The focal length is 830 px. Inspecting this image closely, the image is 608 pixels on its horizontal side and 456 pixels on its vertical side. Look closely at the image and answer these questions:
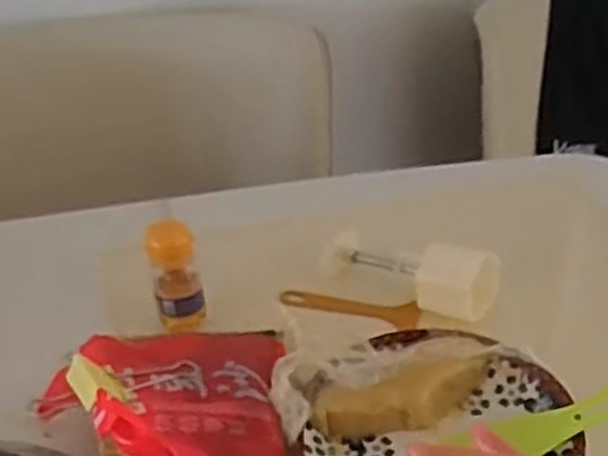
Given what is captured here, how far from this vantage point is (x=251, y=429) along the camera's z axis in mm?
510

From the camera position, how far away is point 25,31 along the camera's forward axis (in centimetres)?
93.4

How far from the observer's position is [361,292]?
2.327ft

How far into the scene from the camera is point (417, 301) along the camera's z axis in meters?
0.672

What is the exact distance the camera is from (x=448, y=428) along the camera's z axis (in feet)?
1.882

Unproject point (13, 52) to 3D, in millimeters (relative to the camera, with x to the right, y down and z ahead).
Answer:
(-295, -175, 935)

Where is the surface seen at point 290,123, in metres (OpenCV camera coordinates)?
(-0.010, -0.117, 0.992)

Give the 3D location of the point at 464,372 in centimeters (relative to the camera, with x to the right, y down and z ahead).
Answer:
(11.6, 10.4, 57.6)

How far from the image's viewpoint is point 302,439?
21.54 inches

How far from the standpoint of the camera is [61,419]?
541mm

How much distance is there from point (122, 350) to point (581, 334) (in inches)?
14.27

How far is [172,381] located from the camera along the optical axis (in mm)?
534

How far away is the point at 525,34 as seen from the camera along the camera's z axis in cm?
105.8

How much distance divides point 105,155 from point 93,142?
1.8 centimetres
